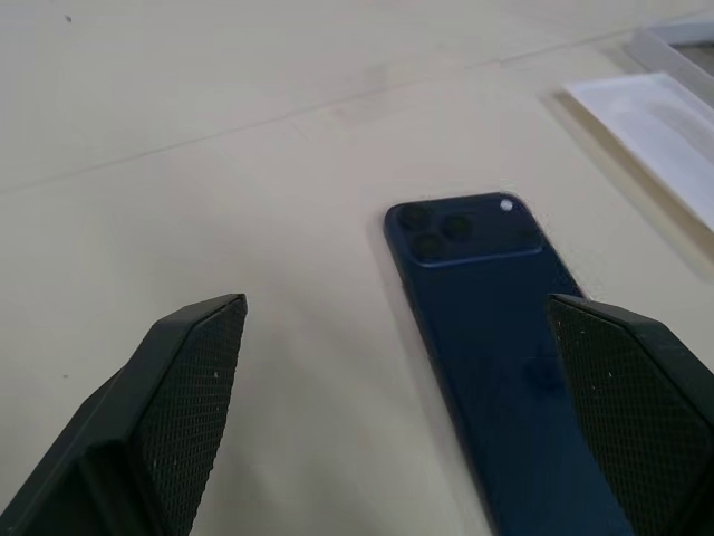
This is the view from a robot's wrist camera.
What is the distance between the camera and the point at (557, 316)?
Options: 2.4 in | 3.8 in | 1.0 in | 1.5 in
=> 3.8 in
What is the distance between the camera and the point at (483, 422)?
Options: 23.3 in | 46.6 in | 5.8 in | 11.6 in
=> 5.8 in
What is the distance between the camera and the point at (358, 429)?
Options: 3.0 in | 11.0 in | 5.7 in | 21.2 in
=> 5.7 in
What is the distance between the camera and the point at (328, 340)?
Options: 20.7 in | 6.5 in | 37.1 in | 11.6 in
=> 6.5 in
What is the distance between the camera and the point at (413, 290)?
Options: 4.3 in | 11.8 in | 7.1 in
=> 7.1 in
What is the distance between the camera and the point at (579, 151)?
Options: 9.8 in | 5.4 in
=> 9.8 in
